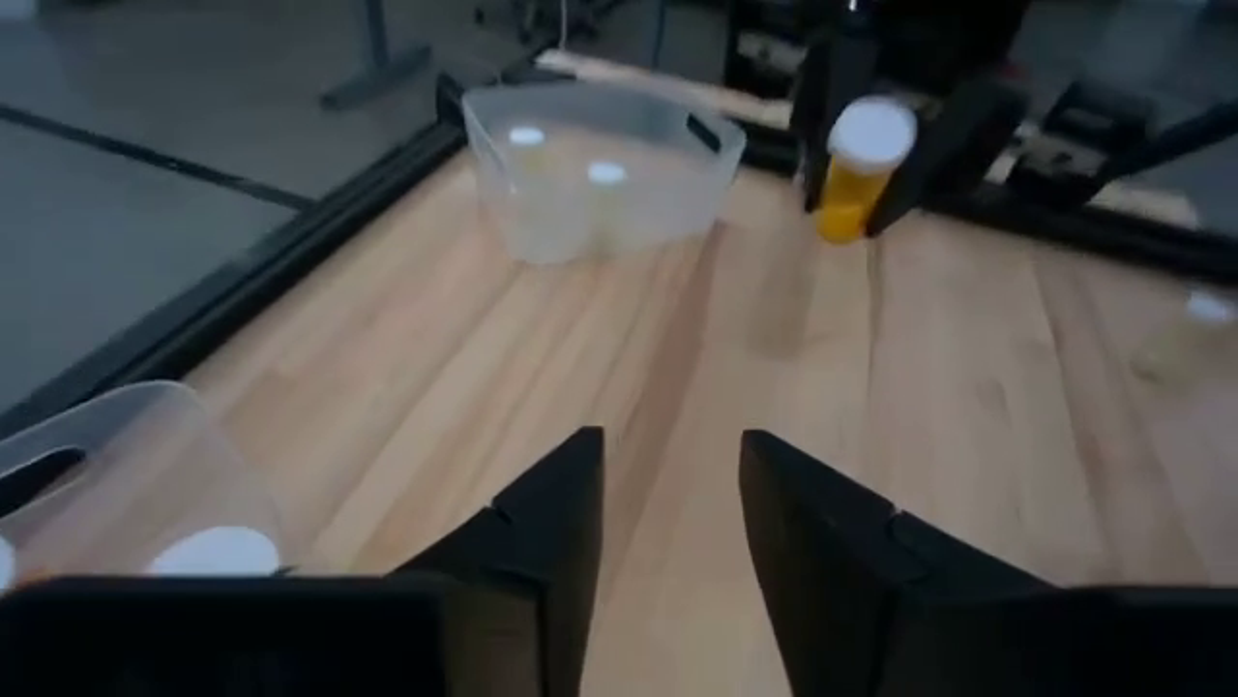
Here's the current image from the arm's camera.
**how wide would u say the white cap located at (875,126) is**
2.6 centimetres

